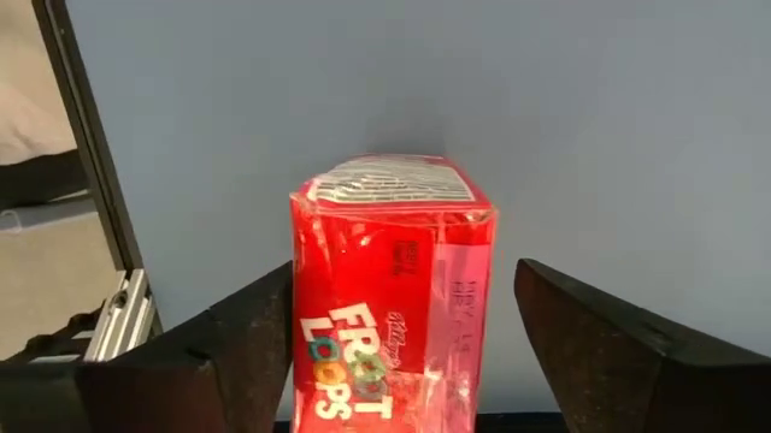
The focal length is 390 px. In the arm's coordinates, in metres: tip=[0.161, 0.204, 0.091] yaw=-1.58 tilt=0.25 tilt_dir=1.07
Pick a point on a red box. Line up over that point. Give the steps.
Red box: at (388, 300)
Going straight down, the gripper lands at: (418, 279)
Error right in the image ≈ -0.002 m
Error up in the image ≈ 0.007 m (measured parallel to the ground, though from here the point appears below the landing spot)
Image right, in the arm's axes = (cos(yaw), sin(yaw)) = (cos(-1.58), sin(-1.58)) = (-0.009, -1.000)
Image up, in the arm's axes = (-sin(yaw), cos(yaw)) = (1.000, -0.009)
Move = error right × image right + error up × image up = -0.002 × (-0.009, -1.000) + 0.007 × (1.000, -0.009) = (0.007, 0.002) m
Goal = tip + move = (0.161, 0.204) + (0.007, 0.002) = (0.168, 0.206) m
Length of the move = √(0.007² + 0.002²) = 0.007 m
Lined up already (within 0.02 m)? 0.007 < 0.02, so yes
